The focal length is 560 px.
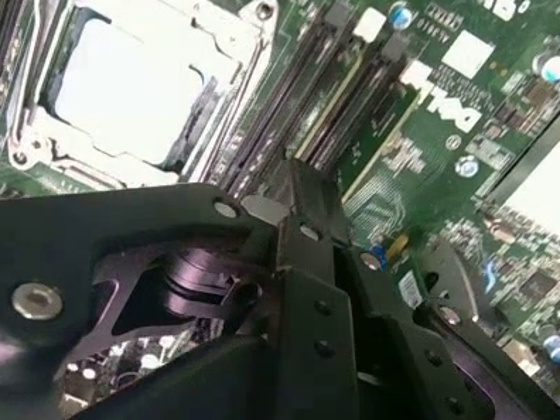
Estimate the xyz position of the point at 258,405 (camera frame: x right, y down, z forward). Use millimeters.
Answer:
(-3, 26, 75)

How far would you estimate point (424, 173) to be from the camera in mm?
213

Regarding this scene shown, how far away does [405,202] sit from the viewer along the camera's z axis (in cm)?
22.0

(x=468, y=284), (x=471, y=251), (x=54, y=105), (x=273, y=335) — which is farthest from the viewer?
(x=471, y=251)

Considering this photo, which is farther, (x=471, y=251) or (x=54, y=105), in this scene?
(x=471, y=251)

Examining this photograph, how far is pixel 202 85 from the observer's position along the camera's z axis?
19.3 centimetres

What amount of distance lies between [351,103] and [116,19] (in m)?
0.083

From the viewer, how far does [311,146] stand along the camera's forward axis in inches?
8.11

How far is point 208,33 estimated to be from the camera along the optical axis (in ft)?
0.606

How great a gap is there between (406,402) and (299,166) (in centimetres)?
8.8

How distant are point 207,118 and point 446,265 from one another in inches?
3.82

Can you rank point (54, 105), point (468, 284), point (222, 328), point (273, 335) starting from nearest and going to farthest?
point (273, 335)
point (222, 328)
point (468, 284)
point (54, 105)

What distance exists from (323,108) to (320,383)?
5.33 inches

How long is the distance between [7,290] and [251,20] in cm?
13.8

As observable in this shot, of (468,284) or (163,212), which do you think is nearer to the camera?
(163,212)

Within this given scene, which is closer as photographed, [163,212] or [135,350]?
[163,212]

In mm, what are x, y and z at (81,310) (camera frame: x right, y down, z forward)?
(-27, 14, 74)

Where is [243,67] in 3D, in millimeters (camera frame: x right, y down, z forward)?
(-12, -48, 191)

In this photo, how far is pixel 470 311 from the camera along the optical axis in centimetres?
16.7

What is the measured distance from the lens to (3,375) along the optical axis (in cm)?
6.7

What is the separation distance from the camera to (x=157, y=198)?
0.109m

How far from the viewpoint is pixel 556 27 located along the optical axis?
0.186 metres

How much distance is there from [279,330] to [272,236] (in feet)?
0.142
